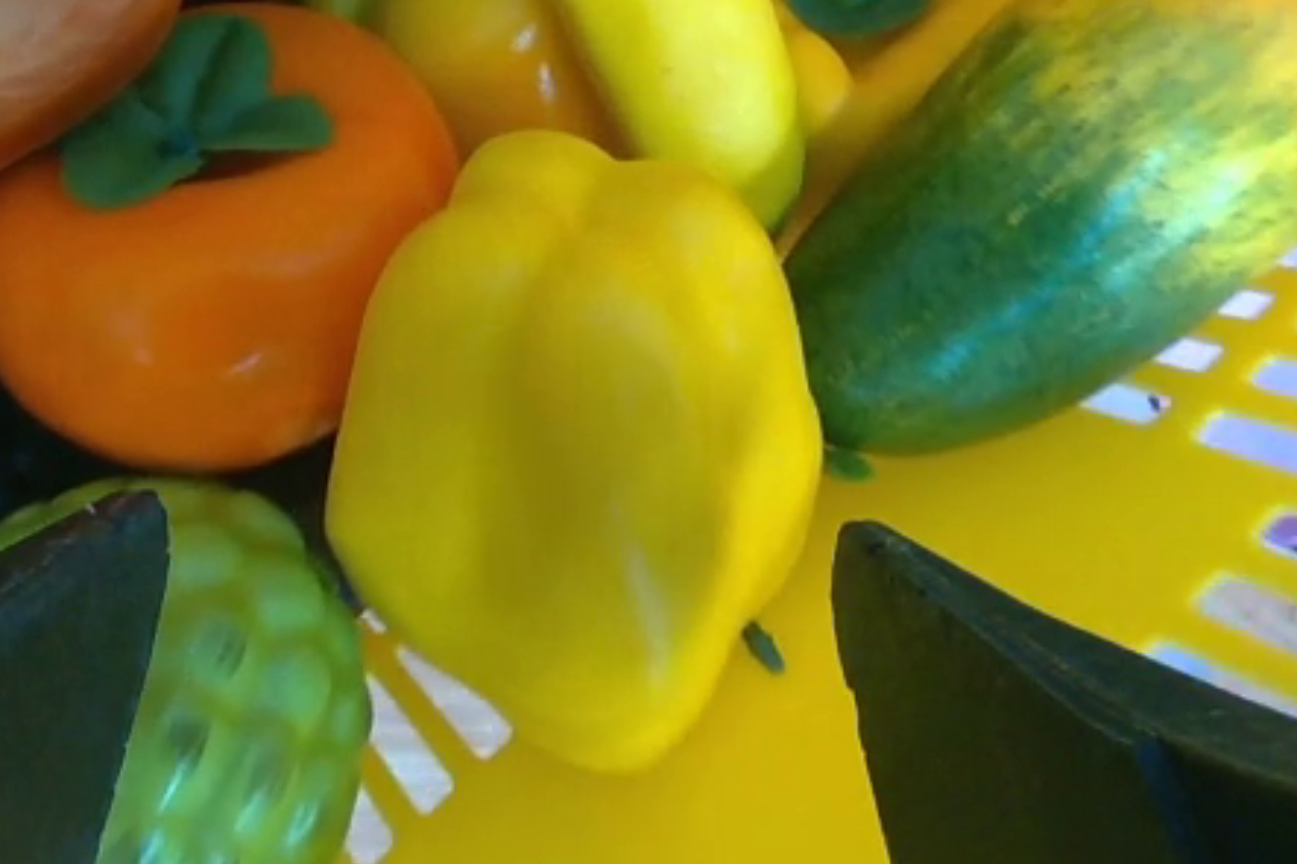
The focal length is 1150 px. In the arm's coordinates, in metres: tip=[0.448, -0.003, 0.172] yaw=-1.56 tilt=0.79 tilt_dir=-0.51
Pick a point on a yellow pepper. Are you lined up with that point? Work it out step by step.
Yellow pepper: at (575, 473)
Spot straight below the gripper: (447, 492)
Error right in the image ≈ 0.012 m
Error up in the image ≈ 0.005 m
Image right, in the arm's axes = (cos(yaw), sin(yaw)) = (cos(-1.56), sin(-1.56)) = (0.011, -1.000)
Image up, in the arm's axes = (-sin(yaw), cos(yaw)) = (1.000, 0.011)
Move = error right * image right + error up * image up = 0.012 * (0.011, -1.000) + 0.005 * (1.000, 0.011) = (0.005, -0.012) m
New position = tip + move = (0.448, -0.003) + (0.005, -0.012) = (0.453, -0.015) m
Distance to move = sqrt(0.005^2 + (-0.012)^2) = 0.013 m
Lined up (within 0.02 m)? 0.013 < 0.02, so yes
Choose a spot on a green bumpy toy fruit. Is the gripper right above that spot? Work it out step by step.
Green bumpy toy fruit: at (235, 789)
Spot straight below the gripper: (447, 492)
Error right in the image ≈ -0.031 m
Error up in the image ≈ -0.041 m
Image right, in the arm's axes = (cos(yaw), sin(yaw)) = (cos(-1.56), sin(-1.56)) = (0.011, -1.000)
Image up, in the arm's axes = (-sin(yaw), cos(yaw)) = (1.000, 0.011)
Move = error right * image right + error up * image up = -0.031 * (0.011, -1.000) + (-0.041) * (1.000, 0.011) = (-0.041, 0.031) m
New position = tip + move = (0.448, -0.003) + (-0.041, 0.031) = (0.407, 0.028) m
Distance to move = sqrt((-0.041)^2 + 0.031^2) = 0.051 m
Lined up (within 0.02 m)? 0.051 >= 0.02, so no
